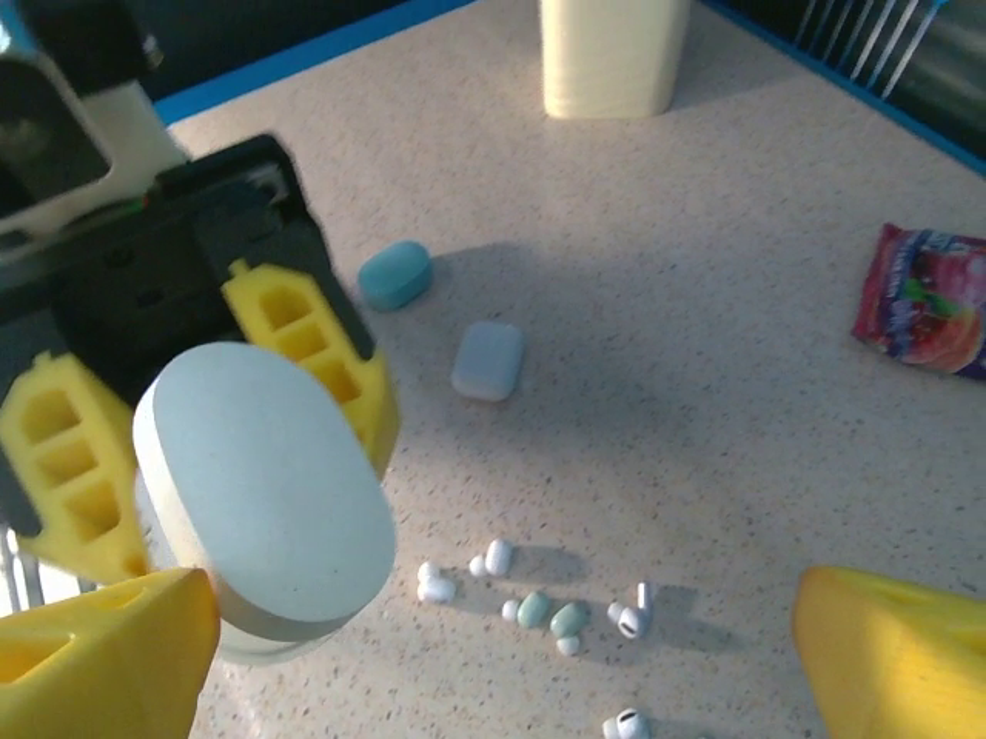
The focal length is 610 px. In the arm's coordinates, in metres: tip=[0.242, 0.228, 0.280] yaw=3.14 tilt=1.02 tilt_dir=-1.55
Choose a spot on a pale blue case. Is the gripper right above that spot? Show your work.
Pale blue case: at (489, 362)
Where the gripper would land: (527, 708)
Offset right in the image ~ -0.019 m
Offset up in the image ~ 0.207 m
Image right, in the arm's axes = (cos(yaw), sin(yaw)) = (cos(3.14), sin(3.14)) = (-1.000, 0.002)
Image up, in the arm's axes = (-sin(yaw), cos(yaw)) = (-0.002, -1.000)
Move = offset right * image right + offset up * image up = -0.019 * (-1.000, 0.002) + 0.207 * (-0.002, -1.000) = (0.019, -0.207) m
Target = tip + move = (0.242, 0.228) + (0.019, -0.207) = (0.261, 0.021) m
Length of the move = sqrt(0.019**2 + (-0.207)**2) = 0.208 m
Lined up (within 0.02 m)? 0.208 >= 0.02, so no
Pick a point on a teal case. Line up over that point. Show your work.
Teal case: at (396, 273)
Where the gripper would land: (527, 708)
Offset right in the image ~ -0.087 m
Offset up in the image ~ 0.285 m
Image right, in the arm's axes = (cos(yaw), sin(yaw)) = (cos(3.14), sin(3.14)) = (-1.000, 0.002)
Image up, in the arm's axes = (-sin(yaw), cos(yaw)) = (-0.002, -1.000)
Move = offset right * image right + offset up * image up = -0.087 * (-1.000, 0.002) + 0.285 * (-0.002, -1.000) = (0.086, -0.285) m
Target = tip + move = (0.242, 0.228) + (0.086, -0.285) = (0.328, -0.057) m
Length of the move = sqrt(0.086**2 + (-0.285)**2) = 0.298 m
Lined up already (within 0.02 m)? 0.298 >= 0.02, so no
